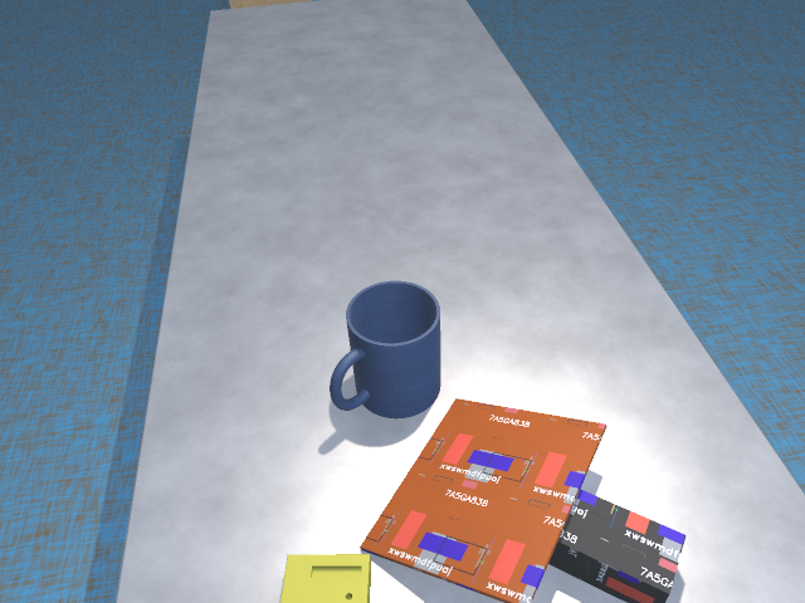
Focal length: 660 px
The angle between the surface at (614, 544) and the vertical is 90 degrees.
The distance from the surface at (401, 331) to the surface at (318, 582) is 24cm.
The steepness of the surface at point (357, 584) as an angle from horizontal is 0 degrees.
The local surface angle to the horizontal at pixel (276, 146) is 0 degrees.
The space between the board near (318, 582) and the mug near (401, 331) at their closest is 12cm.
